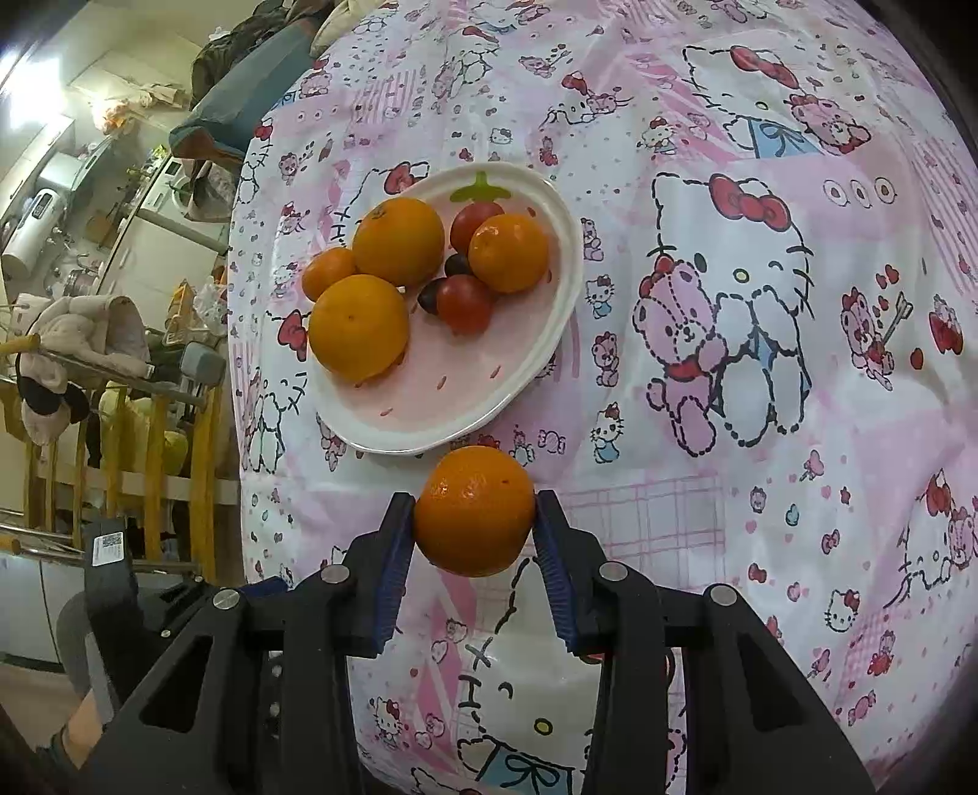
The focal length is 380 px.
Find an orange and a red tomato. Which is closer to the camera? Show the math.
Orange: at (474, 509), depth ≈ 10.4 cm
Red tomato: at (470, 219), depth ≈ 20.5 cm
Comparison: 10.4 < 20.5
Closer: orange
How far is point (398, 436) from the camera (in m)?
0.195
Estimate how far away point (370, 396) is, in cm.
23.4
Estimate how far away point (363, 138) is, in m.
0.317
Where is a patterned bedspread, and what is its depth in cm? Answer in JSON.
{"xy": [752, 404], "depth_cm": 12.1}
